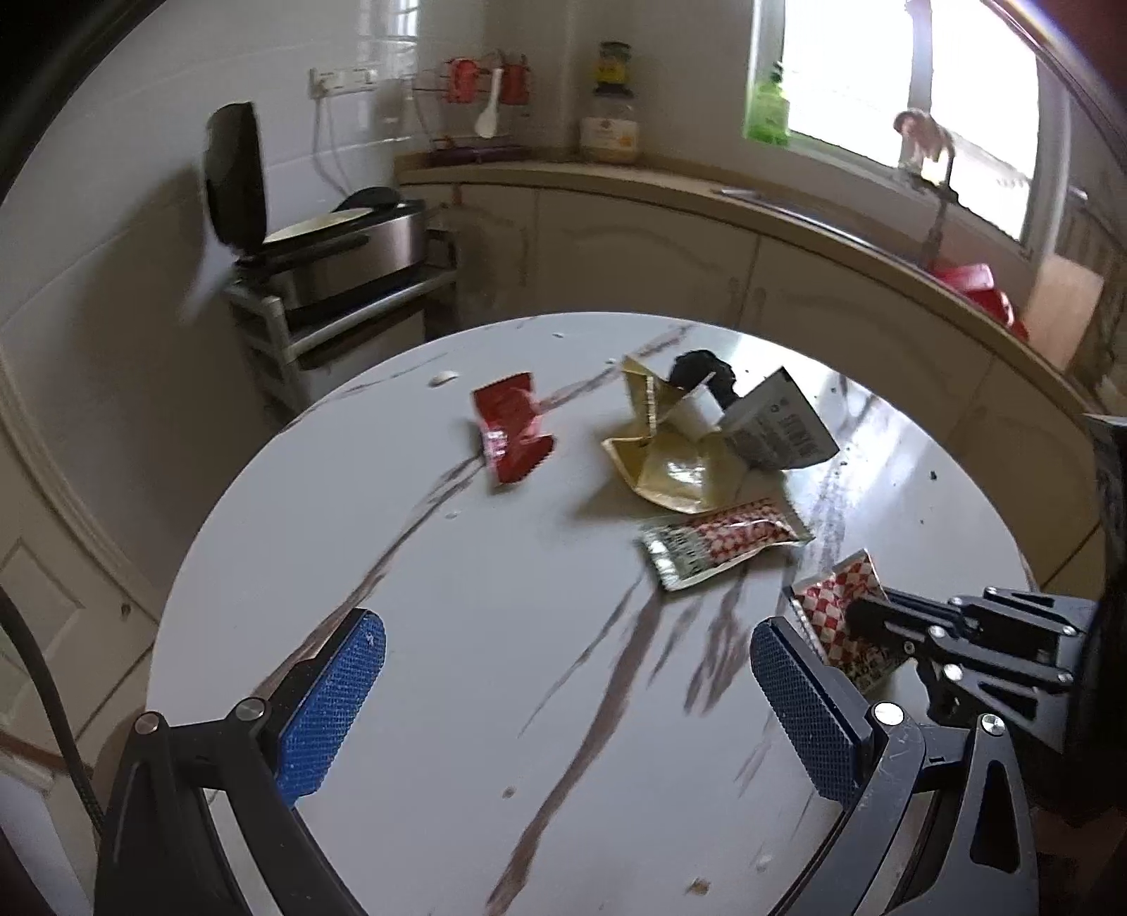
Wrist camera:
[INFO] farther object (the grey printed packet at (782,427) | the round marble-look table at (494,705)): the grey printed packet
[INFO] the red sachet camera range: 25.9 centimeters
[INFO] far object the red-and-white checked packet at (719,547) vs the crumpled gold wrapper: the crumpled gold wrapper
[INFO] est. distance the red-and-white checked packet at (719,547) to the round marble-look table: 12.9 centimeters
